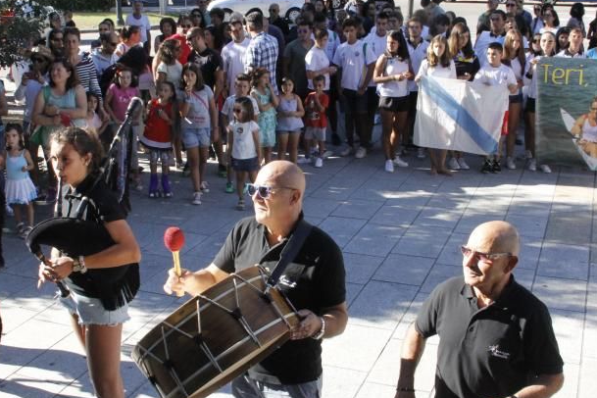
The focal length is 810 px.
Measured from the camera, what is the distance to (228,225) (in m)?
8.62

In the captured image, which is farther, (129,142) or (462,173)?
(462,173)

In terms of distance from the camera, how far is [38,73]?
9609 millimetres

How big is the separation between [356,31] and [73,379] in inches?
280

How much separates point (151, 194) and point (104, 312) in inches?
226

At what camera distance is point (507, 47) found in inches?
421

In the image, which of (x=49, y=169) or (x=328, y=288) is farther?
(x=49, y=169)

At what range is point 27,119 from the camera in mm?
9564

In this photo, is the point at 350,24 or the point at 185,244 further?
the point at 350,24

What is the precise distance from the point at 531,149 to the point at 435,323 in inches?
313

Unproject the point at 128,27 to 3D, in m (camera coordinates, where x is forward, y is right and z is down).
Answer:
(12.17, -2.55, -2.57)

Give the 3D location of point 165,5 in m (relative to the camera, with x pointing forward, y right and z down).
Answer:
(29.24, -4.81, -6.99)

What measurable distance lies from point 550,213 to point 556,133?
76.3 inches

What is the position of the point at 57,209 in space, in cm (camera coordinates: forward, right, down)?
(420, -125, 5)

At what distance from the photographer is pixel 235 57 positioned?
433 inches

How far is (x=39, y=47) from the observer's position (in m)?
10.5

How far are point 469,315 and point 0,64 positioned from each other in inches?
307

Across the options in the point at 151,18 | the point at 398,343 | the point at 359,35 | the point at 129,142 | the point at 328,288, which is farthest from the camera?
the point at 151,18

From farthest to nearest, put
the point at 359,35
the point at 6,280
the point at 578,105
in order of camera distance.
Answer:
the point at 359,35
the point at 578,105
the point at 6,280

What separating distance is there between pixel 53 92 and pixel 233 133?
1.98 m

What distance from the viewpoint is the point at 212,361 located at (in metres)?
3.33

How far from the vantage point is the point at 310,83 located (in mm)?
11085

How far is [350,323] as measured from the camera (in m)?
6.31
